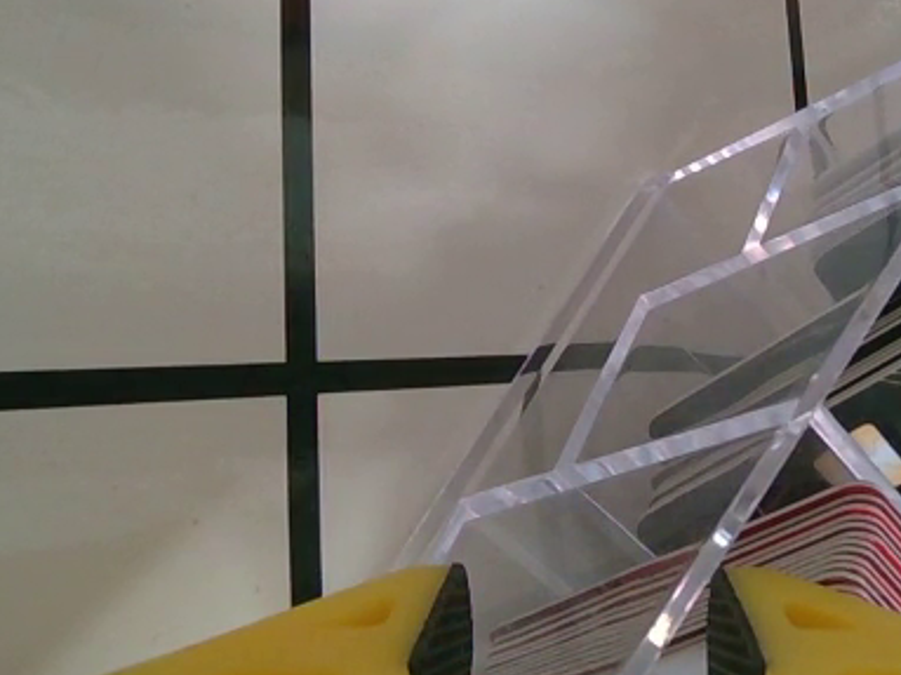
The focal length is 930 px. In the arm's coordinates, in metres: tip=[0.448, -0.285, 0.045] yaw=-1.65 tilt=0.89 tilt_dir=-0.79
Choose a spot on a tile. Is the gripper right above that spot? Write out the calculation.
Tile: pixel (52, 109)
Where the gripper would land: (462, 582)
Gap right in the image ≈ -0.047 m
Gap up in the image ≈ 0.052 m
Image right, in the arm's axes = (cos(yaw), sin(yaw)) = (cos(-1.65), sin(-1.65)) = (-0.079, -0.997)
Image up, in the arm's axes = (-sin(yaw), cos(yaw)) = (0.997, -0.079)
Move = gap right * image right + gap up * image up = -0.047 * (-0.079, -0.997) + 0.052 * (0.997, -0.079) = (0.056, 0.043) m
Goal = tip + move = (0.448, -0.285) + (0.056, 0.043) = (0.504, -0.242) m
Distance to move = sqrt(0.056^2 + 0.043^2) = 0.071 m
Lined up (within 0.02 m)? 0.071 >= 0.02, so no
